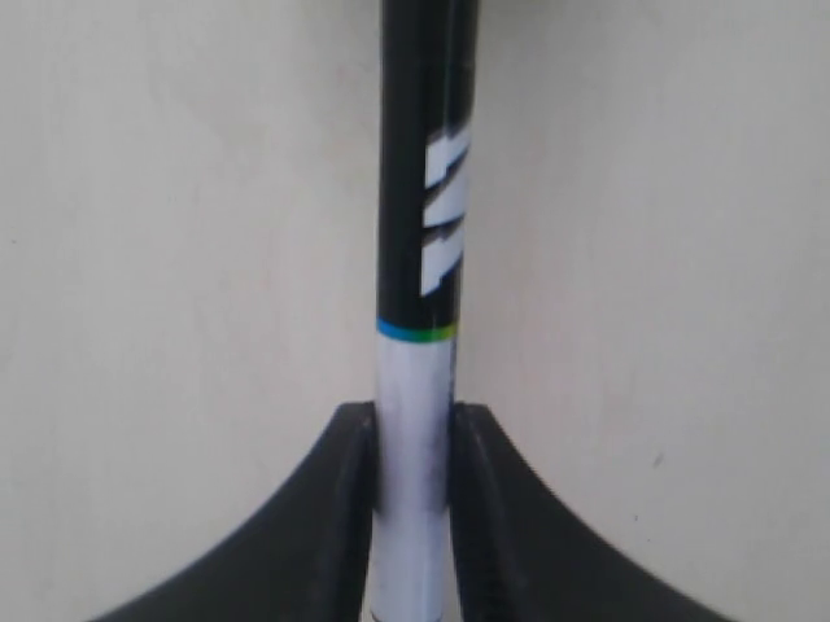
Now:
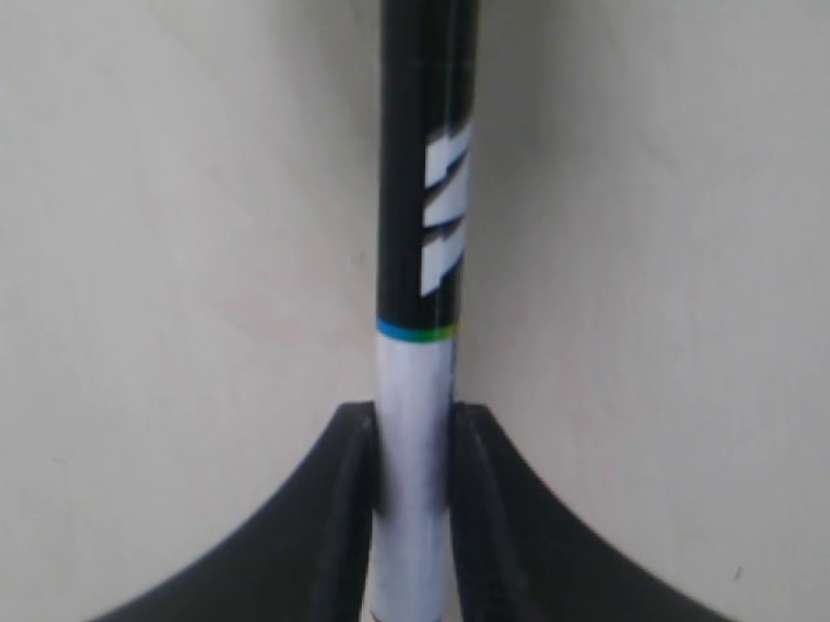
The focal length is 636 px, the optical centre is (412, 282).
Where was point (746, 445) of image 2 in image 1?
[684, 320]
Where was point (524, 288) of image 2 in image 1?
[494, 123]
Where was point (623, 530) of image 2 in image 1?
[551, 392]
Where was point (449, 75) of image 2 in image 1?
moved
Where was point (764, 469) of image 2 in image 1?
[698, 348]
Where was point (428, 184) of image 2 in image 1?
moved
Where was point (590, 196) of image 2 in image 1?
[573, 33]
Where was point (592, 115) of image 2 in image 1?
out of view
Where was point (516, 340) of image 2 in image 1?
[478, 177]
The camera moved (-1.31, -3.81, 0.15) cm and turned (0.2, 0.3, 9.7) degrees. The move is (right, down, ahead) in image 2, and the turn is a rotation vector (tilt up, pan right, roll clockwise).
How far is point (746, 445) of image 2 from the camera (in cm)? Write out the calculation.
In image 1: (684, 320)
Lens distortion: small
Corrected for the turn = (684, 320) rotated by (-0.2, -0.3, -9.7) degrees = (683, 276)
Disparity in y = 276 - 445 = -169 px
Pixels from centre = 276 - 282 = -6 px
Depth = (focal length * move down - pixels from centre * move ahead) / disparity = (636 * (-3.81) - (-6) * 0.15) / (-169) = (-2423.16 - (-0.9)) / (-169) = -2422.26 / (-169) = 14.3 cm
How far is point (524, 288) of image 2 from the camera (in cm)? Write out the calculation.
In image 1: (494, 123)
Lens distortion: small
Corrected for the turn = (494, 123) rotated by (-0.2, -0.3, -9.7) degrees = (463, 114)
Disparity in y = 114 - 288 = -174 px
Pixels from centre = 114 - 282 = -168 px
Depth = (focal length * move down - pixels from centre * move ahead) / disparity = (636 * (-3.81) - (-168) * 0.15) / (-174) = (-2423.16 - (-25.2)) / (-174) = -2397.96 / (-174) = 13.8 cm
